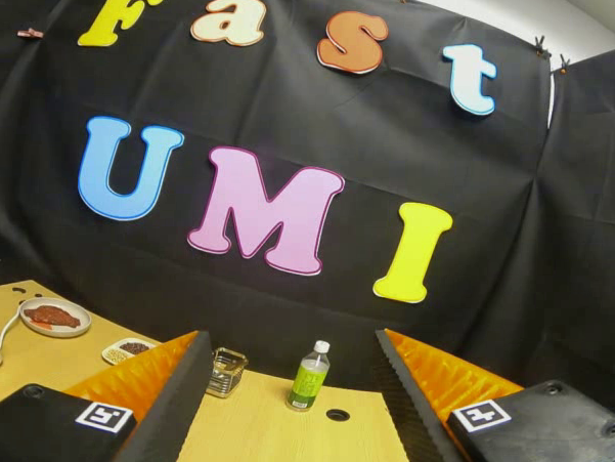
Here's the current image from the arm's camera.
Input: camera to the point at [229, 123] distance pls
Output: 80.7cm
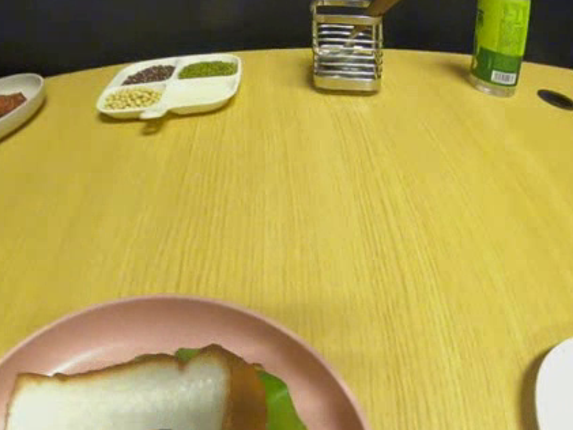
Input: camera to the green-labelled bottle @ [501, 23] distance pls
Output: 41.0cm
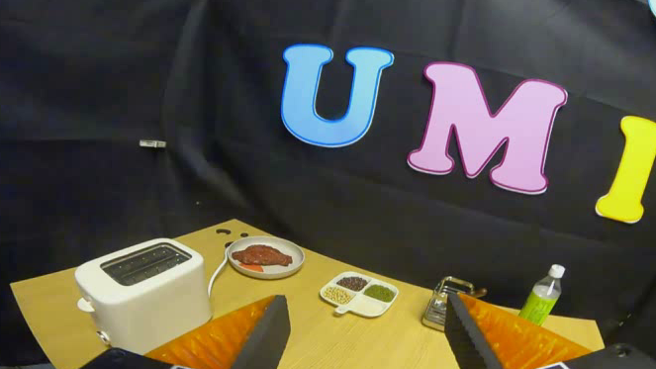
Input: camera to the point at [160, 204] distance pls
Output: 111.1cm
